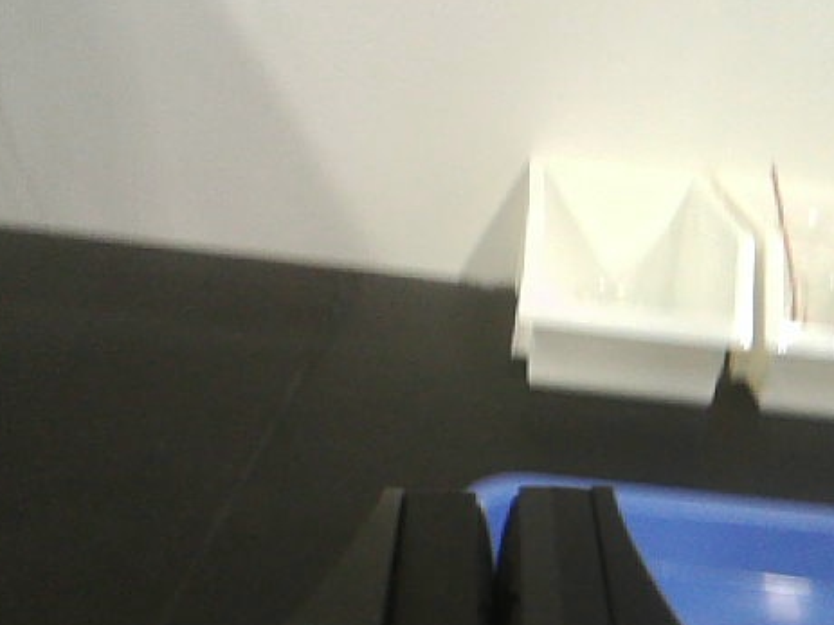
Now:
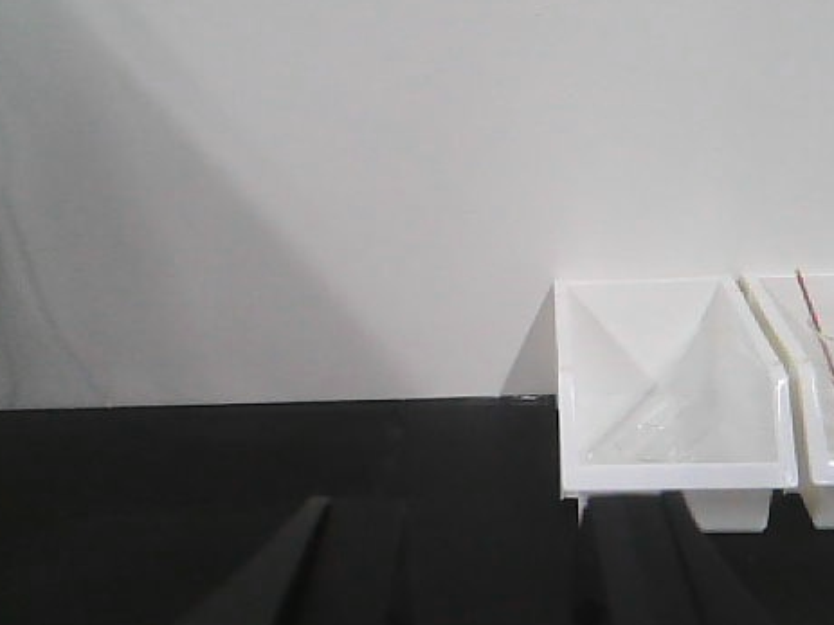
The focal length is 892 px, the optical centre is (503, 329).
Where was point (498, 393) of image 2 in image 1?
[457, 275]
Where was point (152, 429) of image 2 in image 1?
[94, 250]
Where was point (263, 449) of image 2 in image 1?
[209, 279]
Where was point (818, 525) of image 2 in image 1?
[762, 407]
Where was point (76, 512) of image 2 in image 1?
[3, 299]
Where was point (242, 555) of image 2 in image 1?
[174, 353]
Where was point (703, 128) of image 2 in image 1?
[699, 18]
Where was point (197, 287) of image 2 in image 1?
[163, 110]
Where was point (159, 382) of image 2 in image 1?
[108, 209]
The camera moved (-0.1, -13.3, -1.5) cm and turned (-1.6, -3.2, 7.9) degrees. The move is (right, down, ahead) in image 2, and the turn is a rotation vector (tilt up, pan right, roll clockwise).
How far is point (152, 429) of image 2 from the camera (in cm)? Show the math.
Same point in image 1: (94, 250)
Lens distortion: small
Corrected for the turn = (94, 250) rotated by (1.6, 3.2, -7.9) degrees = (144, 280)
Disparity in y = 280 - 429 = -149 px
Pixels from centre = 280 - 329 = -49 px
Depth = (focal length * move down - pixels from centre * move ahead) / disparity = (892 * (-13.3) - (-49) * (-1.5)) / (-149) = (-11863.6 - 73.5) / (-149) = -11937.1 / (-149) = 80.1 cm
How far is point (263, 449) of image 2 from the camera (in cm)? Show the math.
Same point in image 1: (209, 279)
Lens distortion: small
Corrected for the turn = (209, 279) rotated by (1.6, 3.2, -7.9) degrees = (257, 292)
Disparity in y = 292 - 449 = -157 px
Pixels from centre = 292 - 329 = -37 px
Depth = (focal length * move down - pixels from centre * move ahead) / disparity = (892 * (-13.3) - (-37) * (-1.5)) / (-157) = (-11863.6 - 55.5) / (-157) = -11919.1 / (-157) = 75.9 cm
